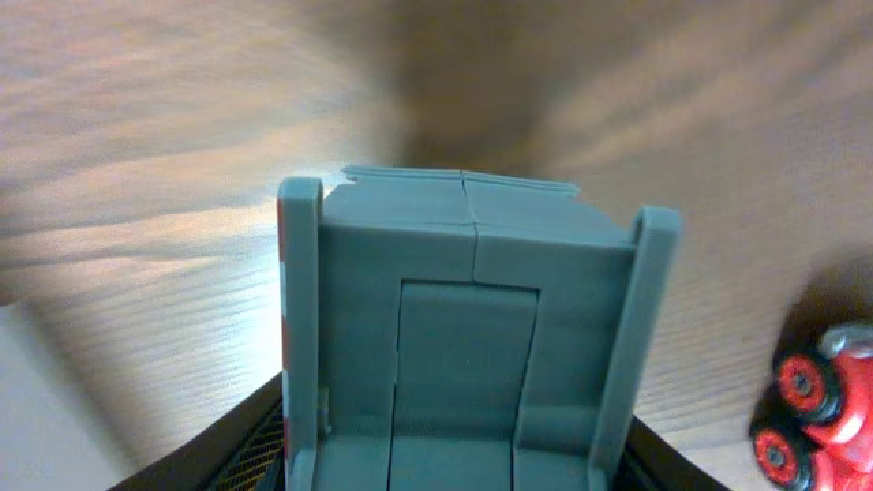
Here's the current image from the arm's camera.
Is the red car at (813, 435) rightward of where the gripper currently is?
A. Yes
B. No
A
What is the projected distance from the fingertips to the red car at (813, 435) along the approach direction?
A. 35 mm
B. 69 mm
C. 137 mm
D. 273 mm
B
